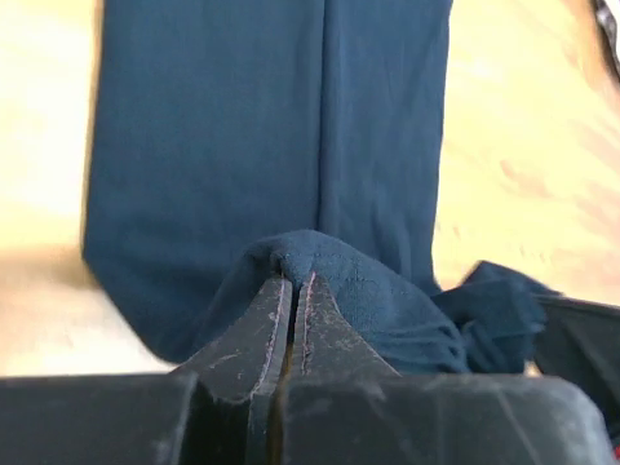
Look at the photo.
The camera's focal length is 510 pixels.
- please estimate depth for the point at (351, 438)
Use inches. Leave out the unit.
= 1.2
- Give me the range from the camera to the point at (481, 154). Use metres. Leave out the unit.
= 0.419
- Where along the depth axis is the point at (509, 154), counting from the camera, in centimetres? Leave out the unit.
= 44.9
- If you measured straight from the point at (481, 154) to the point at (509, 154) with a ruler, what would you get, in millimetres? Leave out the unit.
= 47
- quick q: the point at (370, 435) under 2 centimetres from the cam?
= No.
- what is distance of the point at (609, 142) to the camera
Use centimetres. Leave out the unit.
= 59.9
